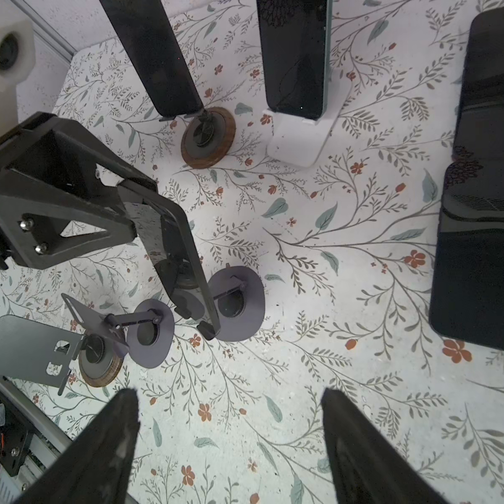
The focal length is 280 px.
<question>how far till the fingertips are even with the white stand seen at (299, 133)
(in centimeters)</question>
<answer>29.9 centimeters more.</answer>
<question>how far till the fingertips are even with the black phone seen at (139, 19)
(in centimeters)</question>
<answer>30.0 centimeters more.</answer>
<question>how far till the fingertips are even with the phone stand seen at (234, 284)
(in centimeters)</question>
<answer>20.4 centimeters more.</answer>
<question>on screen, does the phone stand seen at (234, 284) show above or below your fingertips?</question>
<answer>The phone stand seen at (234, 284) appears above the fingertips in the image.</answer>
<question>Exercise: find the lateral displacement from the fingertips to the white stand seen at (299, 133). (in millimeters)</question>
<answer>87 millimeters right, roughly.</answer>
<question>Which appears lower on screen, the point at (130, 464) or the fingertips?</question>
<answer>In the picture, the point at (130, 464) appears lower than the fingertips.</answer>
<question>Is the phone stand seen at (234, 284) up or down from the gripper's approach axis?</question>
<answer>Go down.</answer>
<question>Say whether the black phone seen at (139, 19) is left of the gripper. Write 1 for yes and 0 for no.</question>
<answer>1</answer>
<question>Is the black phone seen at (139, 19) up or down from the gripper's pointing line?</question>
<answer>Move the gripper up.</answer>
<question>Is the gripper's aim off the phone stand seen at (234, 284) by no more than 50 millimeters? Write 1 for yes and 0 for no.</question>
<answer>0</answer>
